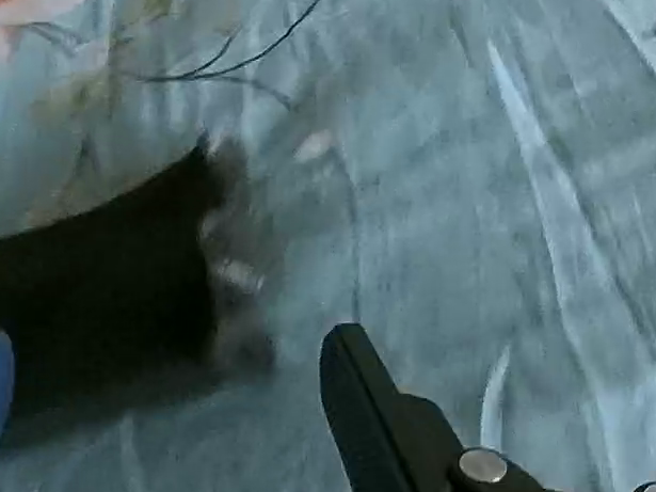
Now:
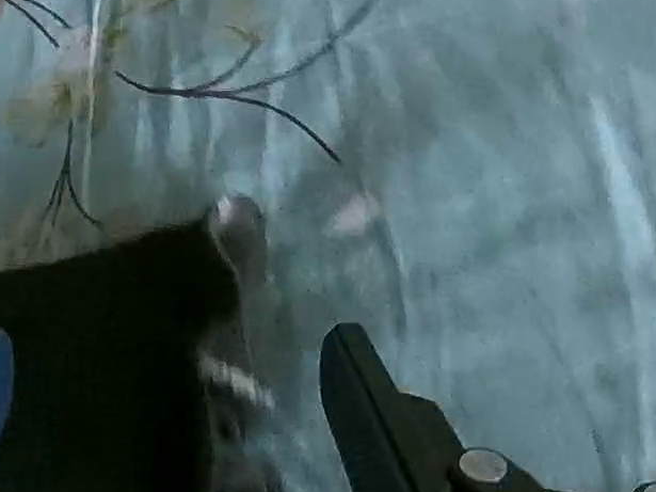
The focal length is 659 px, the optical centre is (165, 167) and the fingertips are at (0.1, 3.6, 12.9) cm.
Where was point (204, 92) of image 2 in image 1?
[194, 76]
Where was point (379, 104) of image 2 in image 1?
[328, 68]
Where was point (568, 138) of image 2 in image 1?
[470, 72]
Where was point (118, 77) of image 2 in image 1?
[125, 74]
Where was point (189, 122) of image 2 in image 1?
[184, 99]
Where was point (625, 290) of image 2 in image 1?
[524, 172]
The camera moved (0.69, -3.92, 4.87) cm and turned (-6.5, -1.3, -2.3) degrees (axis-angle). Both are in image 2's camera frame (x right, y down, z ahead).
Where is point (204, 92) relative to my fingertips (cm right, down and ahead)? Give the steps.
In image 1: (194, 76)
Lens distortion: small
Corrected for the turn = (194, 76) rotated by (6.5, 1.3, 2.3) degrees = (215, 0)
Disparity in y = 0 − 92 = -92 px
Pixels from centre = 0 − 167 = -167 px
Depth = (focal length × move down − pixels from centre × move ahead) / disparity = (659 × (-3.92) − (-167) × 4.87) / (-92) = (-2583.28 − (-813.29)) / (-92) = -1769.99 / (-92) = 19.2 cm
Right of the camera = (x − centre x) × depth / focal length = (204 − 165) × 19.2 / 659 = 1.1 cm
Down from the camera = (y − centre y) × depth / focal length = (92 − 167) × 19.2 / 659 = -2.2 cm
From the fingertips = (right, down, depth) − fingertips = (1.1, -2.2, 19.2) − (0.1, 3.6, 12.9) = (1.0, -5.8, 6.3) cm
Between the fingers? no
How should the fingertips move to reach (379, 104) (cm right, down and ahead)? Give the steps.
In image 1: (328, 68)
Lens distortion: small
Corrected for the turn = (328, 68) rotated by (6.5, 1.3, 2.3) degrees = (354, -4)
Disparity in y = -4 − 104 = -108 px
Pixels from centre = -4 − 167 = -171 px
Depth = (focal length × move down − pixels from centre × move ahead) / disparity = (659 × (-3.92) − (-171) × 4.87) / (-108) = (-2583.28 − (-832.77)) / (-108) = -1750.51 / (-108) = 16.2 cm
Right of the camera ≈ 5.5 cm
Down from the camera ≈ -1.6 cm
From the fingertips = (right, down, depth) − fingertips = (5.5, -1.6, 16.2) − (0.1, 3.6, 12.9) = (5.4, -5.2, 3.3) cm
Between the fingers? no
